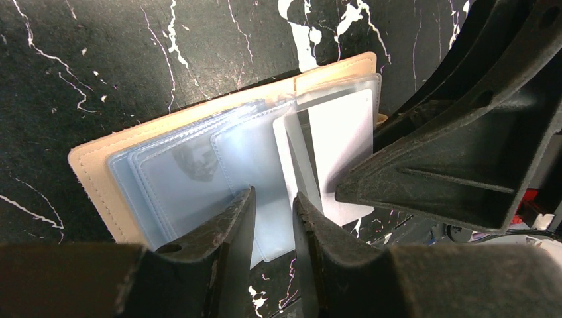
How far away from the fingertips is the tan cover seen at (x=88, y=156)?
about 0.083 meters

